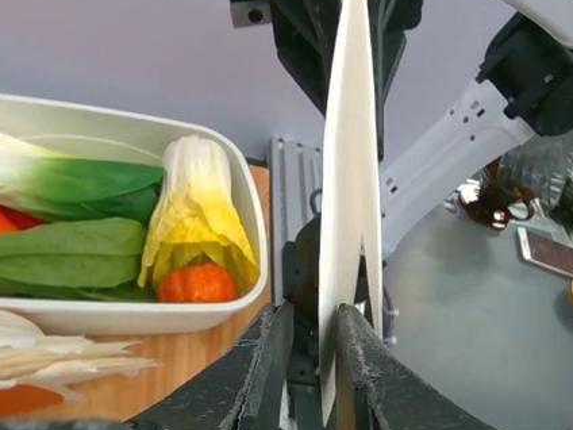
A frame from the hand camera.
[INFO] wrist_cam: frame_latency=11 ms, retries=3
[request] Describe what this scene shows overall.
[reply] A dark gripper holds a tall, thin, pale object upright in the middle of the view. To the left is a light-coloured tub of vegetable-like items on a wooden surface. To the right are a white and black robot arm and a grey surface with a phone and some shiny items.
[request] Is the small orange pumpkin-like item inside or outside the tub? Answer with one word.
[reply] Inside
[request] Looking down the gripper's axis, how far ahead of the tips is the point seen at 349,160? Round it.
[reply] 3 cm along the approach axis.
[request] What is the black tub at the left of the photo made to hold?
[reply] The tub at the left is white or cream, not black, and here it holds what look like vegetables.
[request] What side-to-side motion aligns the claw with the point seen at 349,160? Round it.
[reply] Estimate: 1 cm to the right.
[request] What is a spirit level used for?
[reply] It is used to check whether a surface is perfectly horizontal or vertical.
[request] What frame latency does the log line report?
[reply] 11 ms
